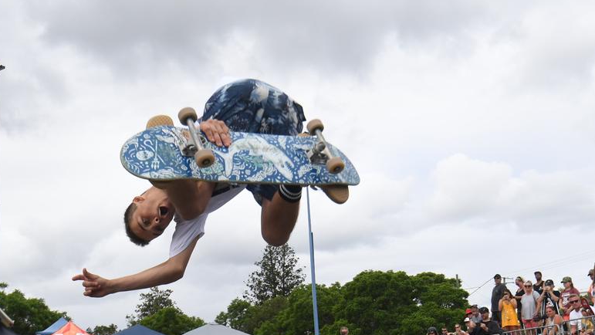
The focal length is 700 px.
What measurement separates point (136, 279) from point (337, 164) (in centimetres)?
239

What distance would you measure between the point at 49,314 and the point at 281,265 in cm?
2835

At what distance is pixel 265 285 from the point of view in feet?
244

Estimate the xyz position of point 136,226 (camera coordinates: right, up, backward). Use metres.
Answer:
(-1.65, -0.61, -7.21)

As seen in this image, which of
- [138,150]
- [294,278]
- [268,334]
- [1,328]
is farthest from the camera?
[294,278]

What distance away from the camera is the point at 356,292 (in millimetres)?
56046

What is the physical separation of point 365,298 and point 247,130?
4891cm

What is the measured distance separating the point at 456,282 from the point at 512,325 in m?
48.5

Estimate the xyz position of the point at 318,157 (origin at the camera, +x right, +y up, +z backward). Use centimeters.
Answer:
(20, 10, -693)

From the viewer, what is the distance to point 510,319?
1199cm

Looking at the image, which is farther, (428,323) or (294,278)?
(294,278)

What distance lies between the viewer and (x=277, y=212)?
7.23m

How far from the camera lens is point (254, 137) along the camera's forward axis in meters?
6.93

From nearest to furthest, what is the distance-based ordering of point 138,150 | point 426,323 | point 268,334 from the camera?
1. point 138,150
2. point 426,323
3. point 268,334

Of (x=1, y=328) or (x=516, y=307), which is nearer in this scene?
(x=516, y=307)

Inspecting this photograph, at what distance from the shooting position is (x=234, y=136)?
6.87 m

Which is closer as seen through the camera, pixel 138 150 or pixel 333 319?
pixel 138 150

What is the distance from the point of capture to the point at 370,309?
2142 inches

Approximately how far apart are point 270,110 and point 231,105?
42 cm

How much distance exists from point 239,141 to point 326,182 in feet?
3.07

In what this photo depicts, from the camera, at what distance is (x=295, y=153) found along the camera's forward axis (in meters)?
6.98

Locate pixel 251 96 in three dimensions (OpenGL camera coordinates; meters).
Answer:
(-0.46, 0.71, -7.13)

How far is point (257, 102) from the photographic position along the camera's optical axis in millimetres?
7153
